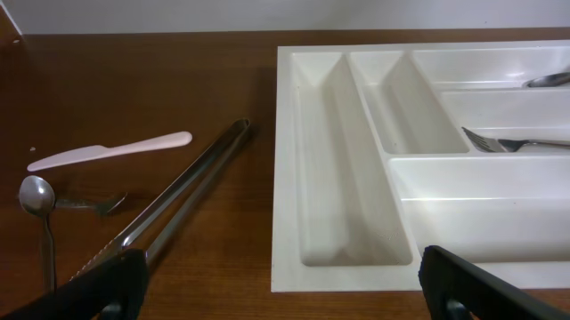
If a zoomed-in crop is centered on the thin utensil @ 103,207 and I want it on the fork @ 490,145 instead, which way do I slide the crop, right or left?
right
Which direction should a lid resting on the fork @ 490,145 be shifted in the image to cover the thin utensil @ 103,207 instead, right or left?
left
